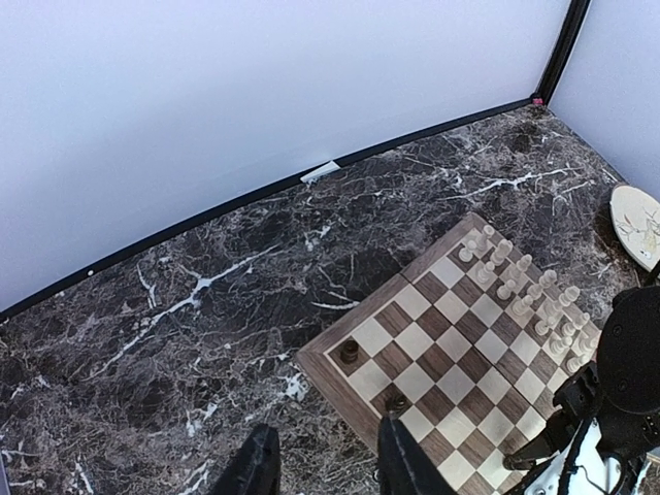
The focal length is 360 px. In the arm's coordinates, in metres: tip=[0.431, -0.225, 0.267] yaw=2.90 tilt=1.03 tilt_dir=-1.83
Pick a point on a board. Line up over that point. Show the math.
Board: at (440, 342)
Going straight down, the gripper lands at: (322, 457)
Offset right in the image: about 0.120 m
Offset up in the image: about 0.105 m
Image right, in the arm's axes = (cos(yaw), sin(yaw)) = (cos(2.90), sin(2.90)) = (-0.971, 0.239)
Image up, in the arm's axes = (-sin(yaw), cos(yaw)) = (-0.239, -0.971)
Move = offset right * image right + offset up * image up = 0.120 * (-0.971, 0.239) + 0.105 * (-0.239, -0.971) = (-0.142, -0.073) m
New position = tip + move = (0.431, -0.225) + (-0.142, -0.073) = (0.289, -0.298) m
Distance to move = sqrt((-0.142)^2 + (-0.073)^2) = 0.160 m
Lined up to begin with (within 0.02 m)? 0.160 >= 0.02, so no
